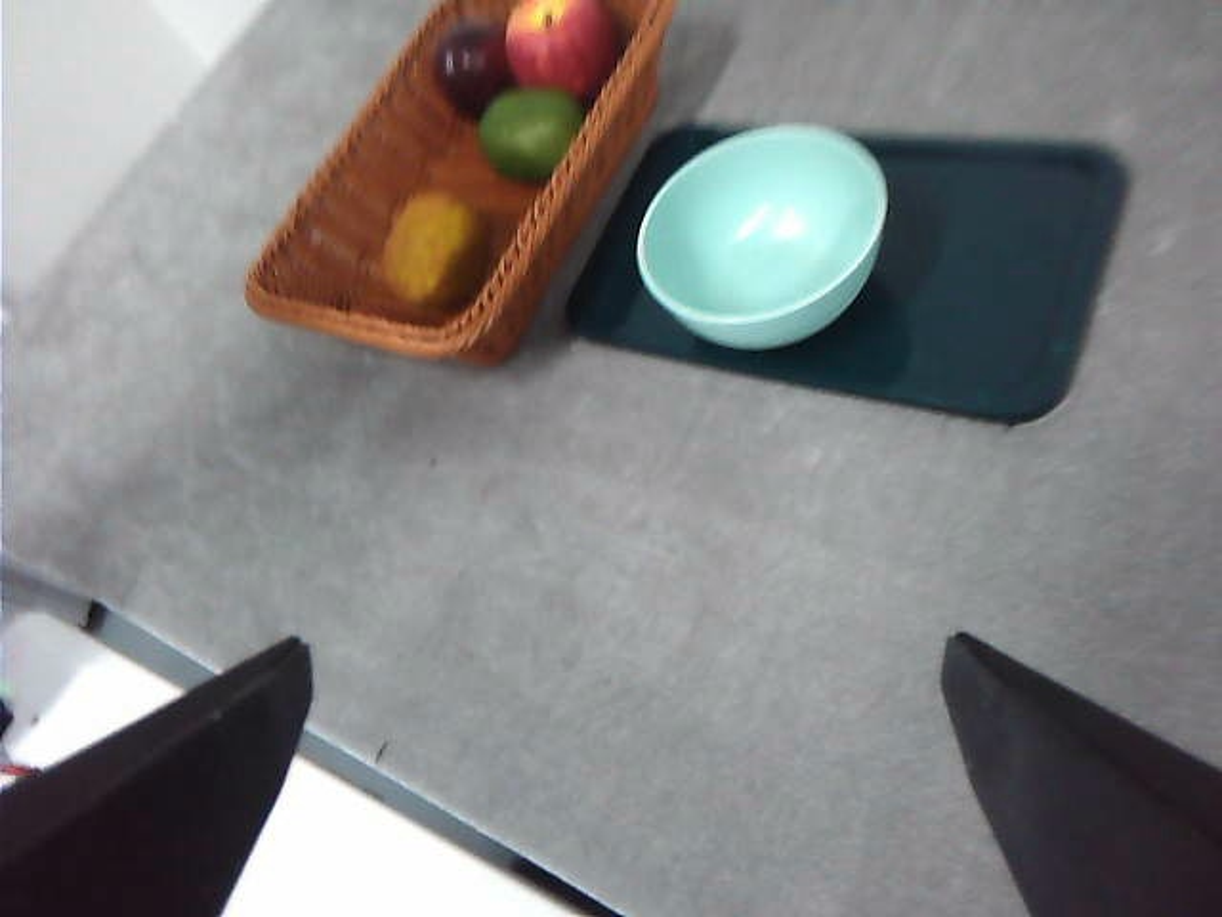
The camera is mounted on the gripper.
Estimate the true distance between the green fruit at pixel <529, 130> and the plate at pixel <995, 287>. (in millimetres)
275 millimetres
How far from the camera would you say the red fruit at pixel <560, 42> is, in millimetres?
512 millimetres
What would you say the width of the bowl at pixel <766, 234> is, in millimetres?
122 millimetres
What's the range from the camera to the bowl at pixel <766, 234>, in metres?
0.460 metres
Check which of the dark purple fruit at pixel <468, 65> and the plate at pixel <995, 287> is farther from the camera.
The dark purple fruit
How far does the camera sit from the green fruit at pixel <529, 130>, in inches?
20.0 inches
